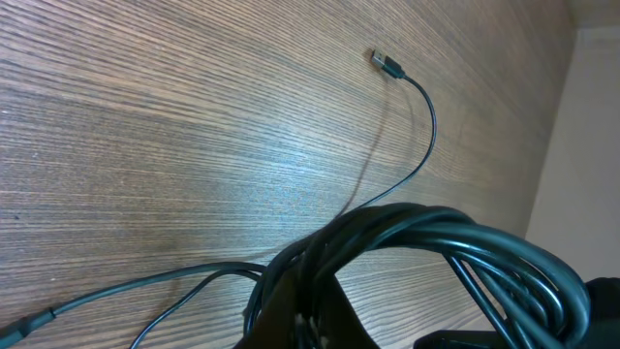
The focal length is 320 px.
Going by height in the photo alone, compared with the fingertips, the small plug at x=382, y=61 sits higher.
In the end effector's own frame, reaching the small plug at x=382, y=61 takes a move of 6.5 cm to the right, 4.0 cm up and 22.8 cm forward.
